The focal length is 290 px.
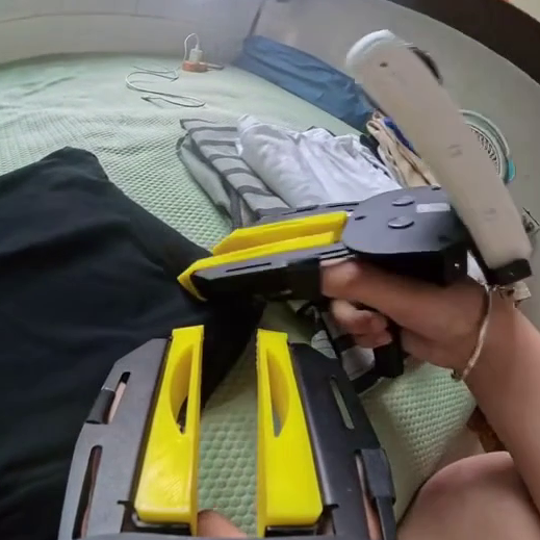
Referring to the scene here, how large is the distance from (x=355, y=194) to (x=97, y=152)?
347 mm

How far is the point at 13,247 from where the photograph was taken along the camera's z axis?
7.66 inches

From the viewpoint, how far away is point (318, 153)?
0.404m

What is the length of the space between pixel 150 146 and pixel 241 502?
46.2 centimetres

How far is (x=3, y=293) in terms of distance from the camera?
16.8cm

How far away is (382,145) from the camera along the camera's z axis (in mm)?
501

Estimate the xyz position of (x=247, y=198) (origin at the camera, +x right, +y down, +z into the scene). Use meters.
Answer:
(-0.023, -0.077, 0.313)

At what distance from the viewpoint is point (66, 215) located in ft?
0.772

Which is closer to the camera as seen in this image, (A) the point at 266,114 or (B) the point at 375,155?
(B) the point at 375,155

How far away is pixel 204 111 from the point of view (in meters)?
0.608

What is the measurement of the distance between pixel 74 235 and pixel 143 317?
105 mm

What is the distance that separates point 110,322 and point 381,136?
52.2 cm

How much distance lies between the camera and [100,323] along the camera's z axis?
18.5 cm

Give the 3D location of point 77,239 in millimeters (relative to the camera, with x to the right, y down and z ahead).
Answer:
(-166, -35, 225)

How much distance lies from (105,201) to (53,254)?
0.267 ft

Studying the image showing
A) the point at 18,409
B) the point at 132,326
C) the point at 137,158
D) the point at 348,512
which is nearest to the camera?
the point at 348,512

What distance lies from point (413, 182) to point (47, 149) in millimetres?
545

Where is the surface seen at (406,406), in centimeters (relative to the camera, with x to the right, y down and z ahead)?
(14.3, 12.8, 25.8)

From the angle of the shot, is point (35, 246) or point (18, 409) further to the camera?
point (35, 246)

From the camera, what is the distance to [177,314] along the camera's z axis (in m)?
0.211

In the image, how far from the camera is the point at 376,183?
1.360ft

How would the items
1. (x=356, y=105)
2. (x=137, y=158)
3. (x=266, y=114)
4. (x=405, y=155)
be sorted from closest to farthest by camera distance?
(x=137, y=158), (x=405, y=155), (x=266, y=114), (x=356, y=105)

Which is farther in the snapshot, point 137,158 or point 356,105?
point 356,105
